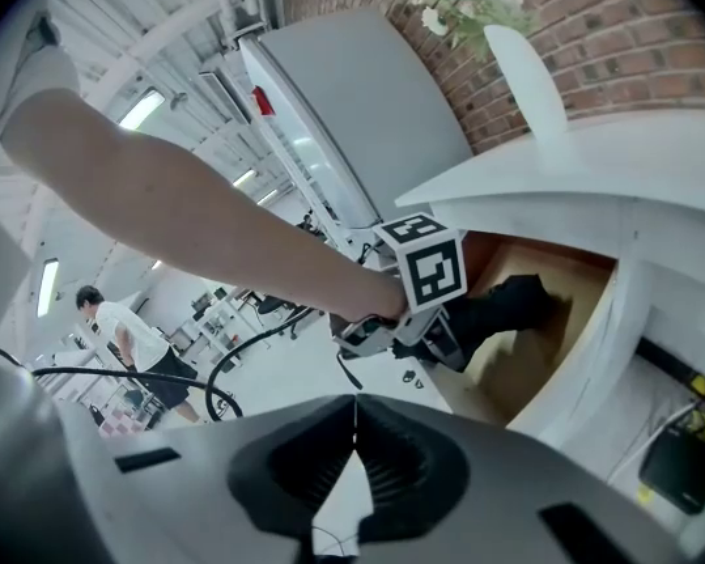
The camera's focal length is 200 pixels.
### What is the depth value of the spot at pixel (331, 168) (centimeters)?
59.4 cm

### Tell me the distance from the viewpoint to the spot at pixel (334, 316). [centimeters]
23.3 cm

### How far is the spot at pixel (505, 369) from me, looking through this camera (centimeters)?
24.6 cm

### Could you estimate how far the spot at pixel (412, 173) is from the camera (centimeters)?
63.0 cm

